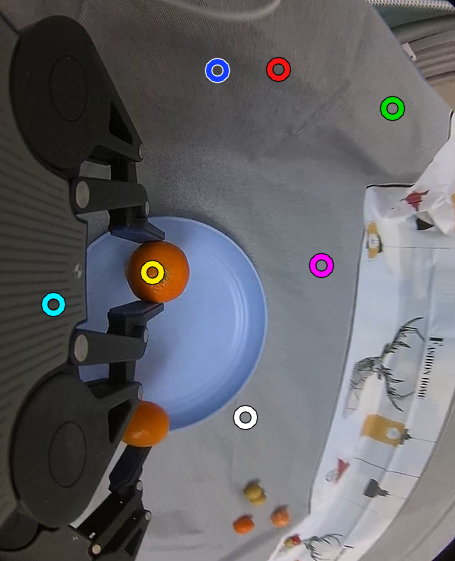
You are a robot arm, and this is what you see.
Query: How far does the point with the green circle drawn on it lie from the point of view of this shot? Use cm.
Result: It's roughly 16.8 cm from the lens.
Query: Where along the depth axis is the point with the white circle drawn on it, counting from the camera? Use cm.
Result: Somewhere near 28.3 cm.
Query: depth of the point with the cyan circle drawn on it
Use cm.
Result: Depth: 5.1 cm.
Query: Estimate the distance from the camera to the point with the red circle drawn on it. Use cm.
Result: About 13.5 cm.
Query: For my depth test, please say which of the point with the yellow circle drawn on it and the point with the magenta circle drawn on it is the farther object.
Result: The point with the magenta circle drawn on it, by depth.
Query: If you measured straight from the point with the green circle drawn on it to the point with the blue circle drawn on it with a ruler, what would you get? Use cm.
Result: The distance is about 16.6 cm.
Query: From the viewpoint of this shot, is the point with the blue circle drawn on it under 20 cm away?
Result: yes
